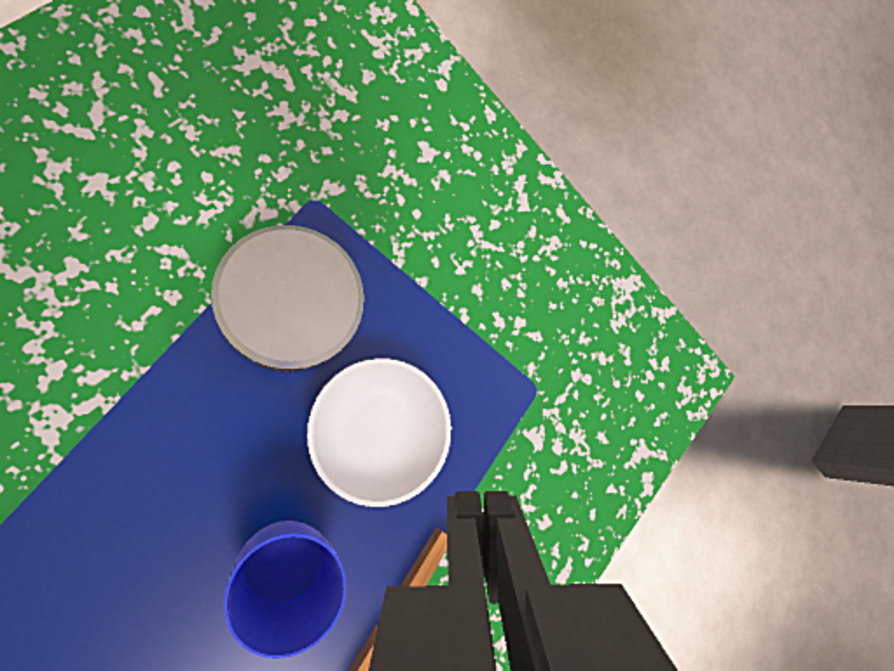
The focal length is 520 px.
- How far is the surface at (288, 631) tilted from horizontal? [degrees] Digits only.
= 87
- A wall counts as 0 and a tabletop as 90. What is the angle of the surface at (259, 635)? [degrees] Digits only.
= 2
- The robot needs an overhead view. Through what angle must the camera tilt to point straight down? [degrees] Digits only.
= 21
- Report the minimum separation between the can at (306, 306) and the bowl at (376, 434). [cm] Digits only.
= 1
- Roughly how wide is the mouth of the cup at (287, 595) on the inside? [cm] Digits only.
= 5
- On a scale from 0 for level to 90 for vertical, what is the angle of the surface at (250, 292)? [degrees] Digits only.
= 0
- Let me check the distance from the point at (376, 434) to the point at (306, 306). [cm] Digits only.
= 9
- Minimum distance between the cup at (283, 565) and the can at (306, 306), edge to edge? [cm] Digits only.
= 8
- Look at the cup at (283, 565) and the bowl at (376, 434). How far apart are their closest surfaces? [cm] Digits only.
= 2
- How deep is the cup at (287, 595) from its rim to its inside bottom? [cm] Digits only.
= 6
